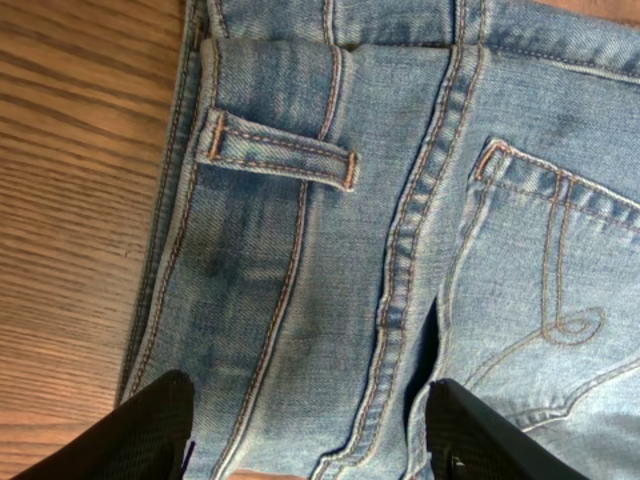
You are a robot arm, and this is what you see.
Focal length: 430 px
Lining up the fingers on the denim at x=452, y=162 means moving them 45 mm right and 34 mm up.
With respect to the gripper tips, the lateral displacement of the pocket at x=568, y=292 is 110 mm right.
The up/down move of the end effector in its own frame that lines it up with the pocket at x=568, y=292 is 29 mm down.
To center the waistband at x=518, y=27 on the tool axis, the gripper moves 70 mm right and 73 mm up.
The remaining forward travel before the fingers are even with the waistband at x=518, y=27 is 91 mm.
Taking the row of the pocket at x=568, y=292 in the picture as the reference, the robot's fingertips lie below it.
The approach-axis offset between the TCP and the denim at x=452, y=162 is 64 mm.
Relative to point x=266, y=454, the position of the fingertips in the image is higher.
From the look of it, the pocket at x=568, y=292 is 183 mm from the camera.
